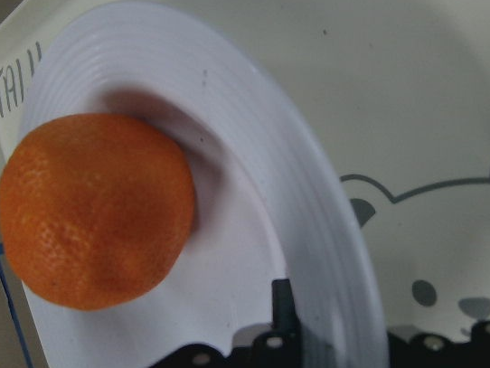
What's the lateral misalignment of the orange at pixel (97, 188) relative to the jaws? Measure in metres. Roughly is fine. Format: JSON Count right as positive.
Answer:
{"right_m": -0.07}
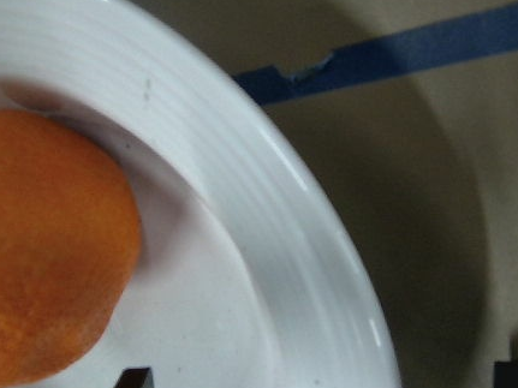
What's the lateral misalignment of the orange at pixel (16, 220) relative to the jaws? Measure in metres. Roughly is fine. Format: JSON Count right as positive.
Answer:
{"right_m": -0.08}
